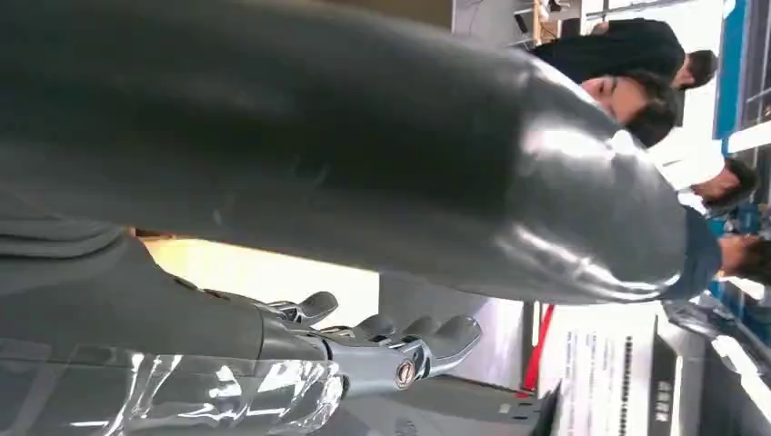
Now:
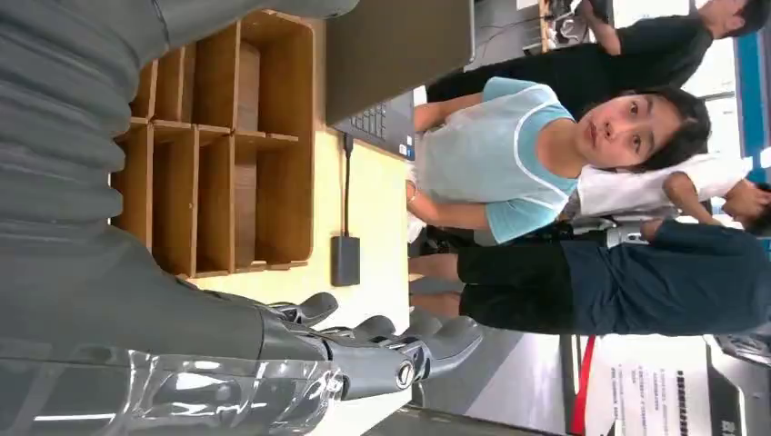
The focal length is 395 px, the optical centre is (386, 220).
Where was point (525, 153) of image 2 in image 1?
hidden
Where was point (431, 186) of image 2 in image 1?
hidden
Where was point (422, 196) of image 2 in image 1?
hidden
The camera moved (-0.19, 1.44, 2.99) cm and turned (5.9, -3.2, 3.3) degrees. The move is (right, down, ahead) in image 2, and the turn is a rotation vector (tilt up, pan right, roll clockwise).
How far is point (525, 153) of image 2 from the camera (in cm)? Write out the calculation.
Match in image 1: hidden, so can't triangulate
Depth by eye ≈ 101.3 cm
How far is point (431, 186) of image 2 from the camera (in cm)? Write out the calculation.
Match in image 1: hidden, so can't triangulate
Depth by eye ≈ 116.4 cm
